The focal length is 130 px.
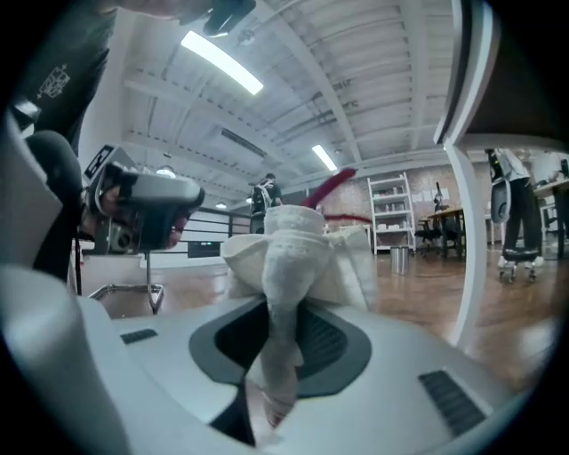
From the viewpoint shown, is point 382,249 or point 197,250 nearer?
point 197,250

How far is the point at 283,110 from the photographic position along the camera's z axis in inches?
89.60

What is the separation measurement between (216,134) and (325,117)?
249.4cm

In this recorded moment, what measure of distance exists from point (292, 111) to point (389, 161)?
312.7 centimetres

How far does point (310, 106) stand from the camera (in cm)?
214.5

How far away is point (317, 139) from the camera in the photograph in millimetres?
3156

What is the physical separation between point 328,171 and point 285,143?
173.3 centimetres

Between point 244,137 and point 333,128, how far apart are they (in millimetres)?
2119

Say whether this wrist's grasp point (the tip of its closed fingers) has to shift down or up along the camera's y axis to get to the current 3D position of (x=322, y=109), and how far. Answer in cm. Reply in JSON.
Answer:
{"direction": "up", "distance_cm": 243.2}

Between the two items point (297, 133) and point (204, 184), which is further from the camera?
point (204, 184)

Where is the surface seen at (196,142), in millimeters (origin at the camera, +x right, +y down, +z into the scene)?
(-2402, -2280, 2971)

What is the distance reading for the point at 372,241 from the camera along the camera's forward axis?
347.1cm

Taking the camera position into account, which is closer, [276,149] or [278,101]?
[278,101]

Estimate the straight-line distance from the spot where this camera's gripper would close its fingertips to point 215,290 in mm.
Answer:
1179

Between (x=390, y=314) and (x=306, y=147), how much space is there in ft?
13.095

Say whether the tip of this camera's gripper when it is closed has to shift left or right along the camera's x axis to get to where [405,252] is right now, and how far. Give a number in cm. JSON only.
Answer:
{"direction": "right", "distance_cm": 149.9}

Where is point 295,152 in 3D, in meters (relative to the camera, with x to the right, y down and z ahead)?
(0.337, -2.196, 3.742)

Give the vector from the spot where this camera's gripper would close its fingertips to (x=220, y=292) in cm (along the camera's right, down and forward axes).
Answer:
(-50.1, 48.8, 84.9)

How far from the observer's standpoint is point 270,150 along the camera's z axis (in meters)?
3.226

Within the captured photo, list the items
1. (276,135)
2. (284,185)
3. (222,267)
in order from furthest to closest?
(284,185) → (276,135) → (222,267)

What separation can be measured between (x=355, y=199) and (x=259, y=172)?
3.600 m

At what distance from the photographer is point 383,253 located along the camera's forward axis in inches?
118.30

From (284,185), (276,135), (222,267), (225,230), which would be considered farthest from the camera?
(284,185)

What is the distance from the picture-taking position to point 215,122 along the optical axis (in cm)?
214.4

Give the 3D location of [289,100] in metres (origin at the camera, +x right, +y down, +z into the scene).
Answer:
(0.096, -2.398, 2.038)

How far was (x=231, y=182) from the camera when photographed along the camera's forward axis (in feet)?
18.884

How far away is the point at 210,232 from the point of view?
2245mm
